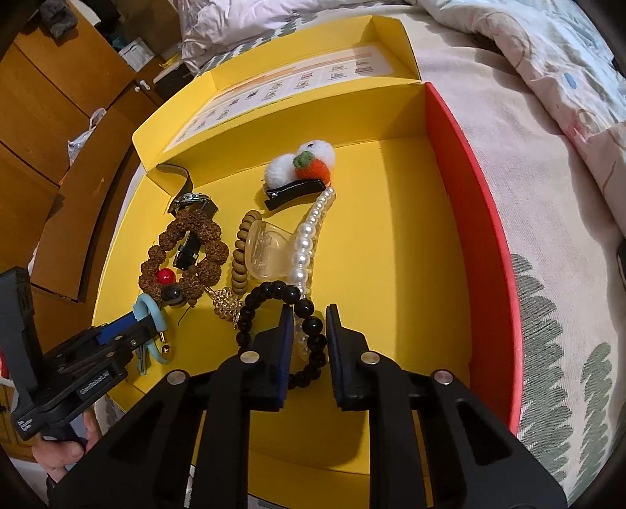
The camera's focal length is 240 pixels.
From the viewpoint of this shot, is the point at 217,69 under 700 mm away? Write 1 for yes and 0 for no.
1
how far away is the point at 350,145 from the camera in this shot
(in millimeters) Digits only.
198
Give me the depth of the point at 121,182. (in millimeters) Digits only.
800
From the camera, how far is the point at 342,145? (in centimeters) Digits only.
20.1
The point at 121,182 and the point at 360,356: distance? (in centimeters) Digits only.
116.5
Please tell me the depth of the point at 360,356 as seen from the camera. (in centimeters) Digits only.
7.8
